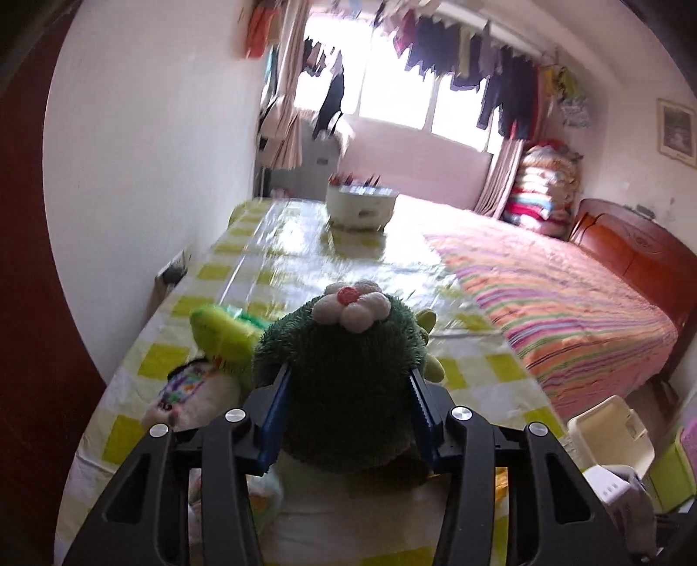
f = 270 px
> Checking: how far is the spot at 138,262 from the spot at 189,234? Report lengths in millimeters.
It comes to 301 millimeters.
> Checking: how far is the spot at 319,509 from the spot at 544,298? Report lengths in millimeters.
It comes to 670 millimeters.
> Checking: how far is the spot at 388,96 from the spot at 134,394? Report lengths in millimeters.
It comes to 2896 millimeters.
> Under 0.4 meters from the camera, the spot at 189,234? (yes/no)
No.
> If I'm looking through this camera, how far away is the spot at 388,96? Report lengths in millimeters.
Estimated at 2103 millimeters.
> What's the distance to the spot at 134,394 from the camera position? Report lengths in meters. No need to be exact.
Estimated at 0.19 meters.
